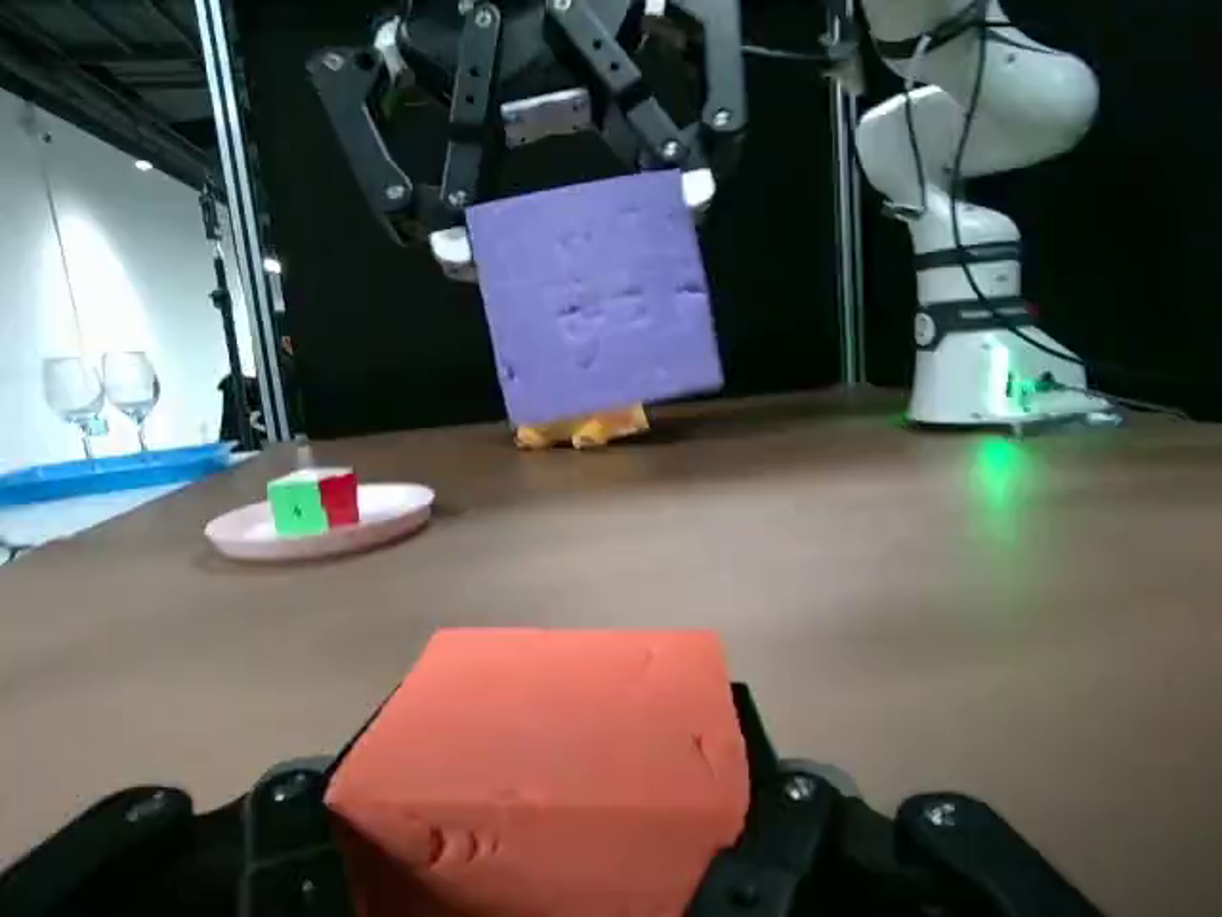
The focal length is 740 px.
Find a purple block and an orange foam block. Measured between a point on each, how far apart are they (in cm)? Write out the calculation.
Purple block: at (592, 272), depth ≈ 28.1 cm
Orange foam block: at (545, 772), depth ≈ 10.7 cm
Difference in the image plane ≈ 11.9 cm
Depth difference = 28.1 − 10.7 = 17.4 cm
Distance = √(difference in the image plane² + depth difference²) = √(11.9² + 17.4²) = 21.1 cm
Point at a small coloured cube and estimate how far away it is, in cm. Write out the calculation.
Position in the image: (312, 501)
Edges: (271, 508), (356, 494)
Apparent size = √((356 − 271)² + (508 − 494)²) = 86 px
Physical size ≈ 6.5 cm
Distance = focal length × physical size / apparent size = 740 × 6.5 / 86 = 55.9 cm
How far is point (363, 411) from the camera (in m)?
1.462
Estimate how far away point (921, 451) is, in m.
0.753
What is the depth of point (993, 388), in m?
0.826
